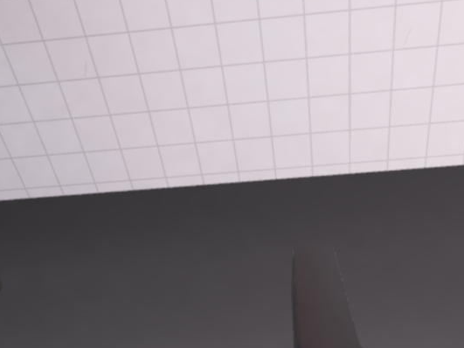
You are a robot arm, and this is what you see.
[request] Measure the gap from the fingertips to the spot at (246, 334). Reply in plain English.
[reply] The gap between the jaw tips and the spot at (246, 334) is about 247 millimeters.
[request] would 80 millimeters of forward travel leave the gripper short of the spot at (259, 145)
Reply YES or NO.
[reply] YES
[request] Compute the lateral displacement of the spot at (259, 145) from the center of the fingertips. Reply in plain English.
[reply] The lateral move that lines the hand up with the spot at (259, 145) is 24 millimeters to the right.
